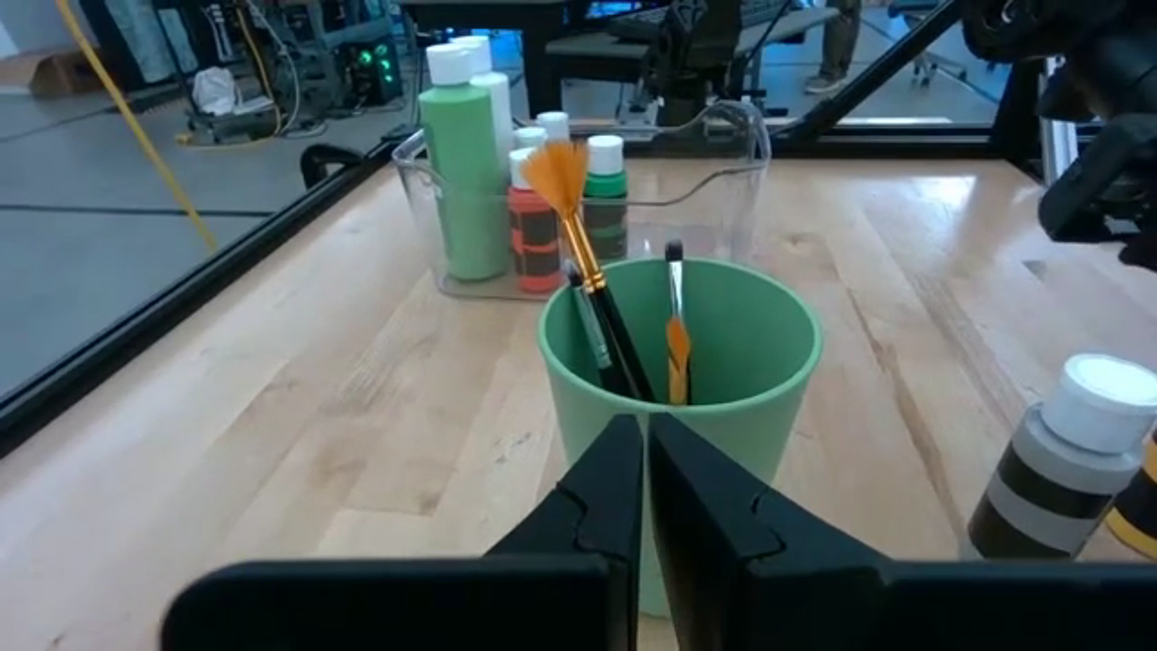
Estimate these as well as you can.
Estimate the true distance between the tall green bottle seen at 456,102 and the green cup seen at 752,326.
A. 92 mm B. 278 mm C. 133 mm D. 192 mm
B.
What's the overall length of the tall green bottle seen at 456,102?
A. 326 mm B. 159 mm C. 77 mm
B.
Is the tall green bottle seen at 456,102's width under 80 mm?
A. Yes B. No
A.
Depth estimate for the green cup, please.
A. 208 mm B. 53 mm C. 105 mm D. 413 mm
A.
